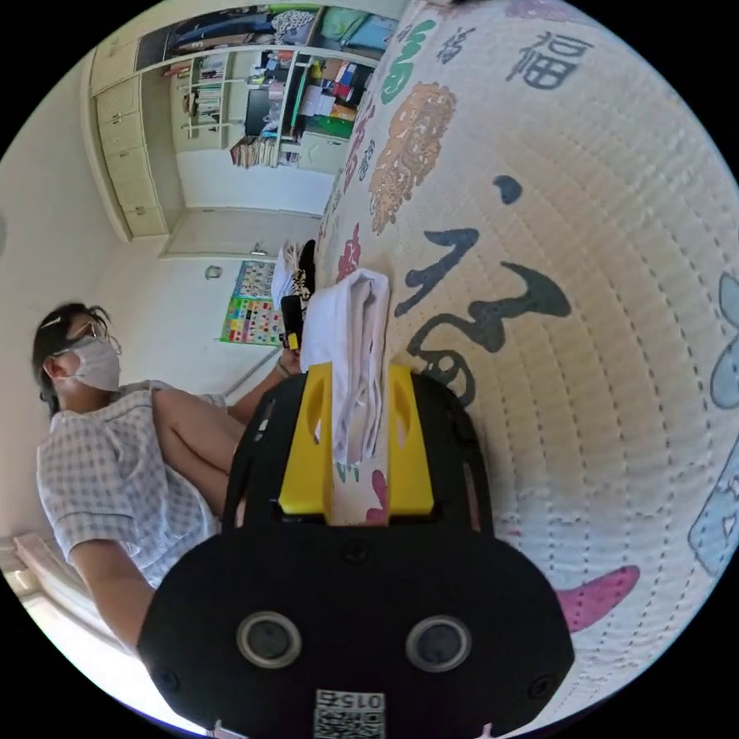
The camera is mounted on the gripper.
From the camera's viewpoint, is point (335, 207) closer in than point (312, 166)? Return JSON. Answer: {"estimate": true}
Does point (436, 237) sit beyond the 10 inches mark from the camera? Return JSON. Answer: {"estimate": false}
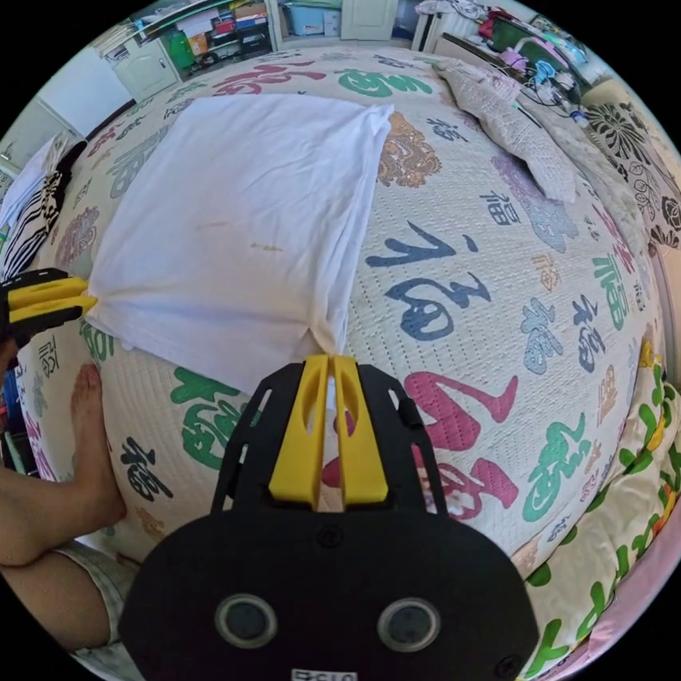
From the camera's viewpoint, is point (161, 427) closer in than point (289, 533)? Return JSON. Answer: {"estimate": false}
Does point (465, 219) sit beyond the 18 inches mark from the camera? Return JSON. Answer: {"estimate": false}
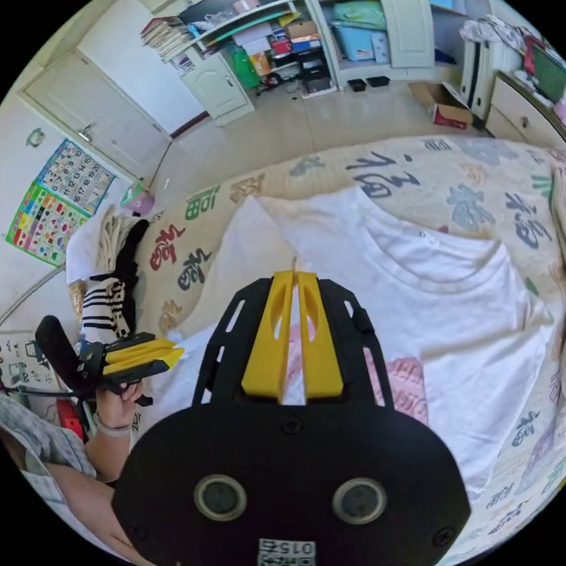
From the camera's viewpoint, is point (245, 327) closer in than point (335, 109)? Return JSON. Answer: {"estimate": true}
Does point (347, 163) sit beyond the 14 inches mark from the camera? Return JSON. Answer: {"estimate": false}
